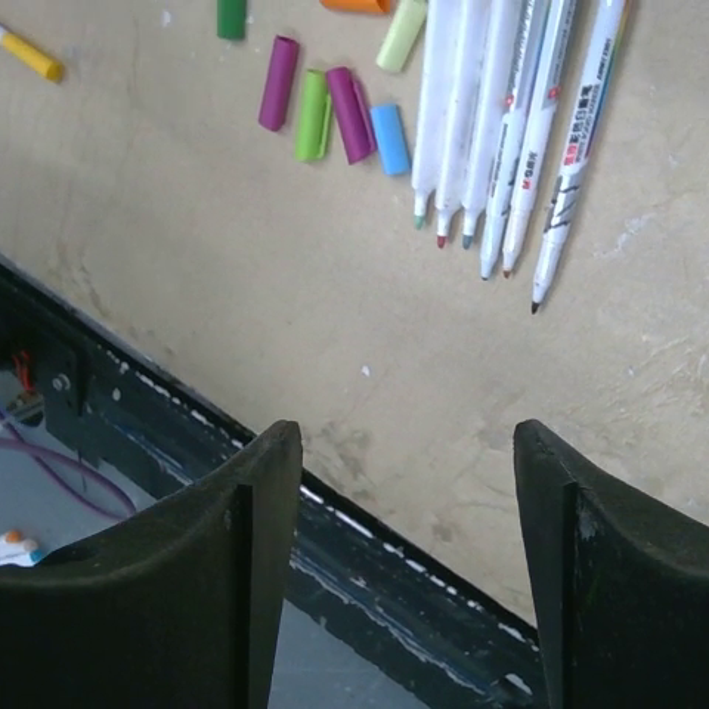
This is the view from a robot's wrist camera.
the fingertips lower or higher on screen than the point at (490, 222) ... lower
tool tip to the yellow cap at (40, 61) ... 0.368 m
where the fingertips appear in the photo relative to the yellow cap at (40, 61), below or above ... below
